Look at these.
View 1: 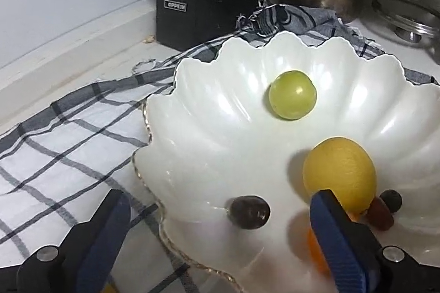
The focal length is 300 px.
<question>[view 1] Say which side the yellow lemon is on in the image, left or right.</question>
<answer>Right.</answer>
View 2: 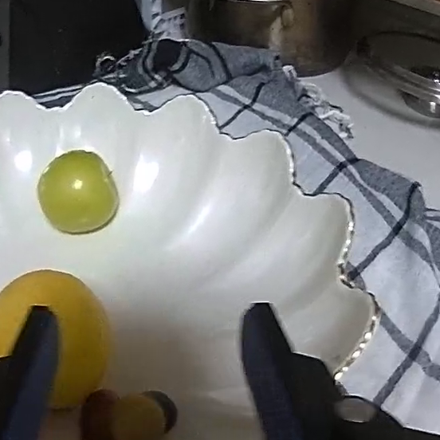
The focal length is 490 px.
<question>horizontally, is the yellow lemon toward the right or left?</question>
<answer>Left.</answer>
